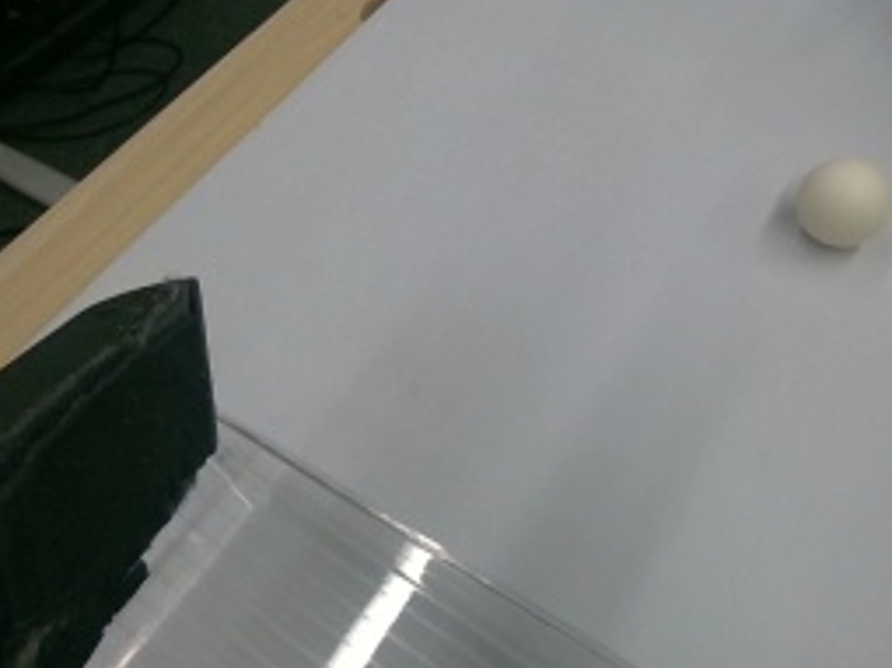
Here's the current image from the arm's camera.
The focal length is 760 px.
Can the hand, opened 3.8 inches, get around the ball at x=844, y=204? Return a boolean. true
